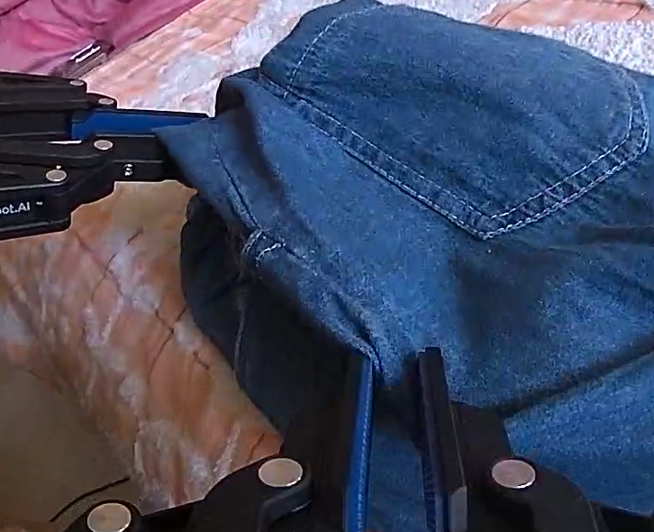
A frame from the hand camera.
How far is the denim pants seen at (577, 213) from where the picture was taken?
136 millimetres.

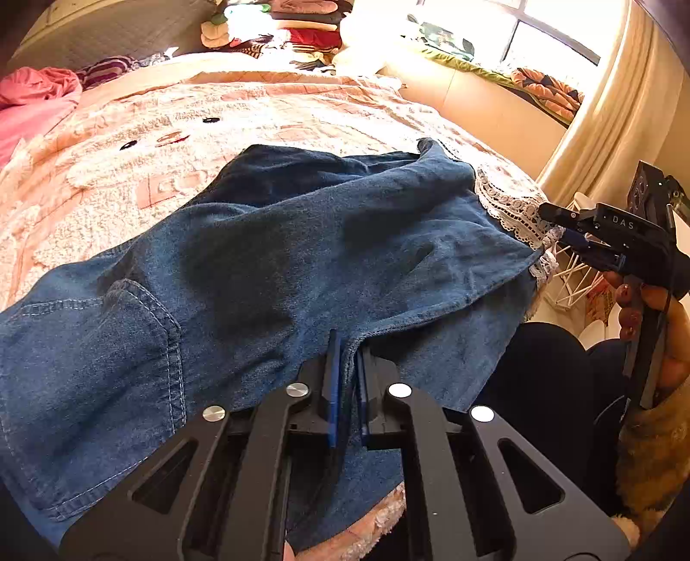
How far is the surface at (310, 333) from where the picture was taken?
122 millimetres.

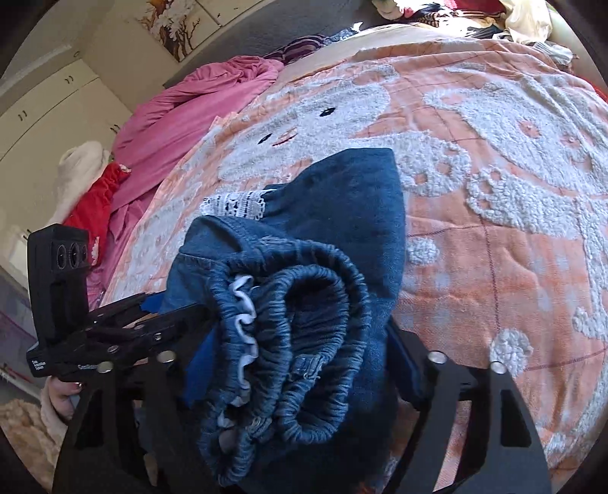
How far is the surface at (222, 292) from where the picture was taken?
92 millimetres.

